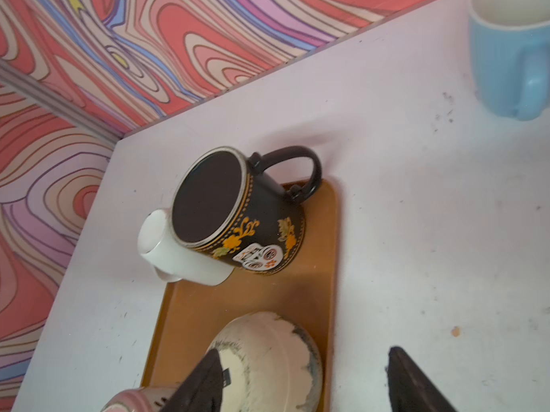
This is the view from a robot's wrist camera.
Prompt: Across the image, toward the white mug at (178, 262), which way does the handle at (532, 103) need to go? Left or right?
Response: left

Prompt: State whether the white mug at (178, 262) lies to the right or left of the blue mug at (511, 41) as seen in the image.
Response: left

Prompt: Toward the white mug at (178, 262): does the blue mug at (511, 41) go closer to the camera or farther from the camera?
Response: farther

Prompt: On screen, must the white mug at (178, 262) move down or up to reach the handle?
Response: up

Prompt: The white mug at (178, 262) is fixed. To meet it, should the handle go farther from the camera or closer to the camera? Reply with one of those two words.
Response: farther

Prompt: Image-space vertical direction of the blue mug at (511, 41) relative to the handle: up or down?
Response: up

